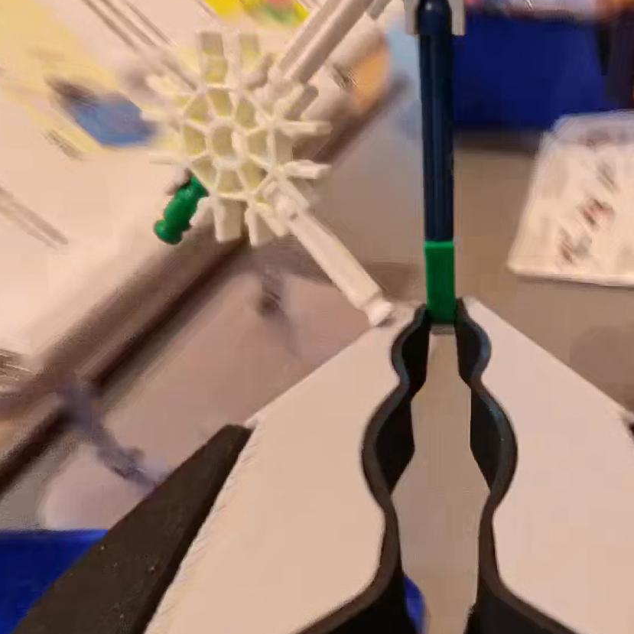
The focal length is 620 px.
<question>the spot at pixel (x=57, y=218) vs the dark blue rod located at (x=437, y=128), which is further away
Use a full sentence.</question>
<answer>When the spot at pixel (x=57, y=218) and the dark blue rod located at (x=437, y=128) are compared by camera distance, the farther is the spot at pixel (x=57, y=218).</answer>
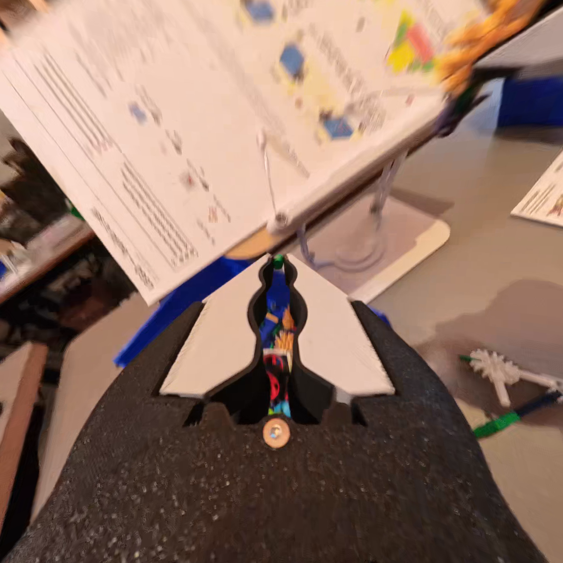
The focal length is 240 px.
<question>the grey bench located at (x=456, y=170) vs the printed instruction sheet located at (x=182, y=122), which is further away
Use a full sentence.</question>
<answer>When the grey bench located at (x=456, y=170) and the printed instruction sheet located at (x=182, y=122) are compared by camera distance, the farther is the grey bench.</answer>
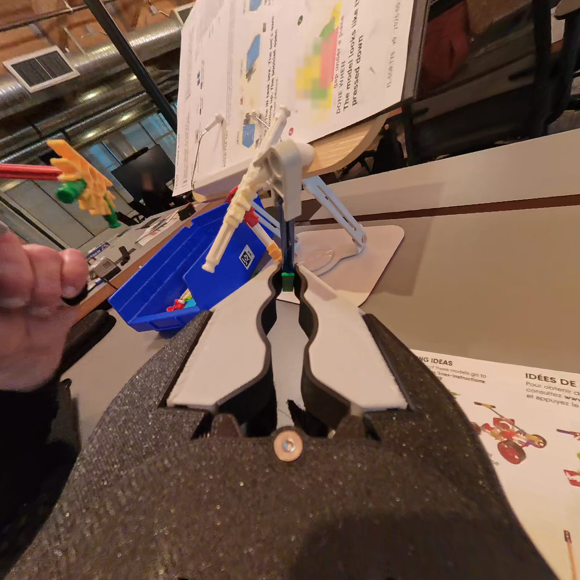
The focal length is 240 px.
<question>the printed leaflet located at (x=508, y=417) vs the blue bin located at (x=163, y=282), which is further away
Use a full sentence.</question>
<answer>When the printed leaflet located at (x=508, y=417) and the blue bin located at (x=163, y=282) are compared by camera distance, the farther is the blue bin.</answer>
